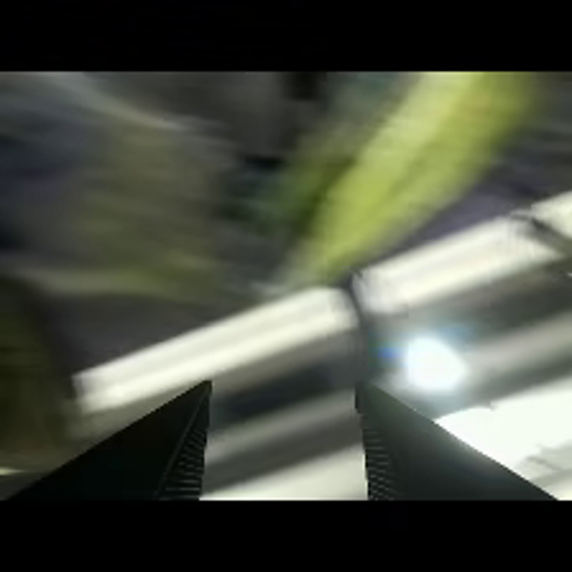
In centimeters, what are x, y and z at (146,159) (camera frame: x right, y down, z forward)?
(-5.5, -6.3, 28.2)

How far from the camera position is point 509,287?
28.4 cm

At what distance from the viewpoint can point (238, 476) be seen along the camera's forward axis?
0.341 metres

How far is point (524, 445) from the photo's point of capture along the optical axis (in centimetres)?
31.1

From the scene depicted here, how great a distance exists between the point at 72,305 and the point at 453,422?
204 millimetres

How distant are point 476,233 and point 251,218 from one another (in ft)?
0.335

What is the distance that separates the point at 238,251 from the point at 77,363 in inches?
4.36

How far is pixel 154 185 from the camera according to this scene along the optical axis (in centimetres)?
28.6

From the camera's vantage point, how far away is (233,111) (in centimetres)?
26.8

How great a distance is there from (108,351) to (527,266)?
0.693ft

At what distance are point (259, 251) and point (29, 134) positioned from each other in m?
0.119

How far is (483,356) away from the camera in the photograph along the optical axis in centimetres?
29.9

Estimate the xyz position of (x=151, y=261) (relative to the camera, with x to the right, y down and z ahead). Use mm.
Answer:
(-56, -17, 302)

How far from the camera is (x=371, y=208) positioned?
275mm

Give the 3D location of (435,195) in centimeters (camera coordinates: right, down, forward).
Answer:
(7.5, -4.5, 27.1)

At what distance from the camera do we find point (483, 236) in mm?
276

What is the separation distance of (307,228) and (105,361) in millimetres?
131

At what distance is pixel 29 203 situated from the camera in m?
0.297
